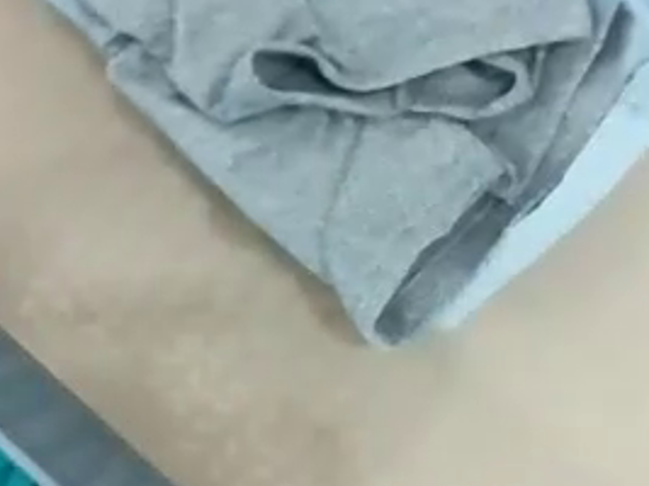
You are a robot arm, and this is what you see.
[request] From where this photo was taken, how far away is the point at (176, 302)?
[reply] 41.3 cm
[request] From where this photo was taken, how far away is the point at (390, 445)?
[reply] 42.4 cm
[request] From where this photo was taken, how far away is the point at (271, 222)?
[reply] 35.9 cm
